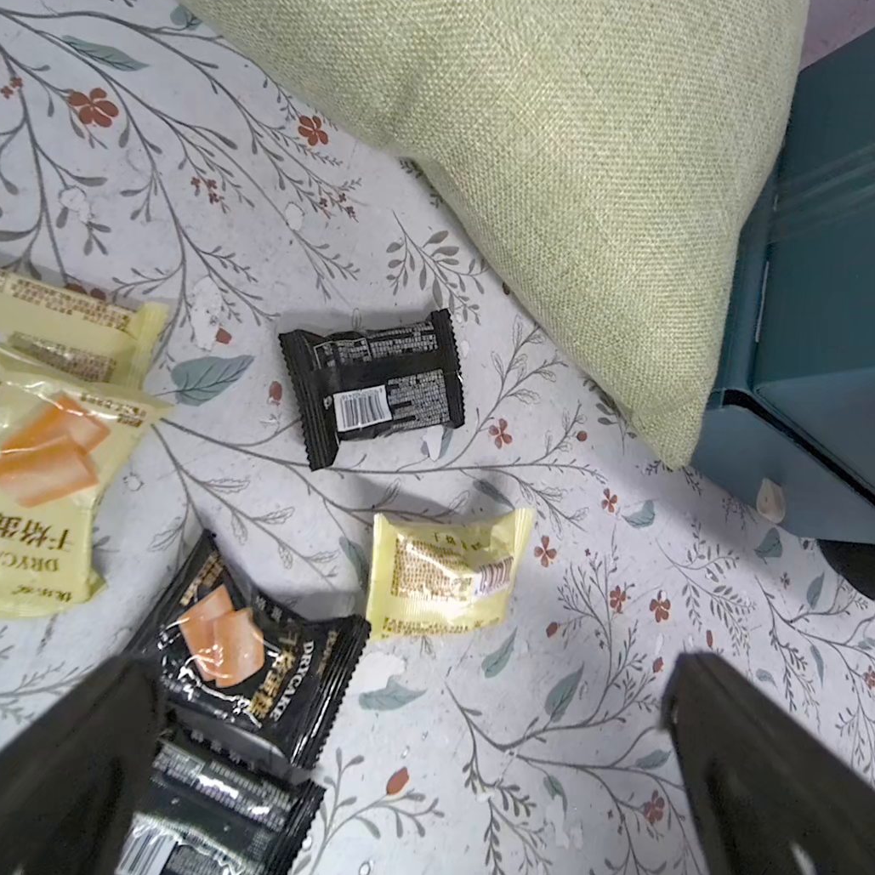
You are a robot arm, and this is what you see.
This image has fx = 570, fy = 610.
After a pan to centre the yellow crinkly packet @ x=11, y=563 that stops halfway, on which side of centre does the yellow crinkly packet @ x=11, y=563 remain, left or right?
Answer:
left
A box must be placed so both the yellow crinkly packet @ x=11, y=563 and the black packet @ x=374, y=382 are to its left in the image. Which one should it sit just beside, the black packet @ x=374, y=382 or the yellow crinkly packet @ x=11, y=563?
Answer:
the black packet
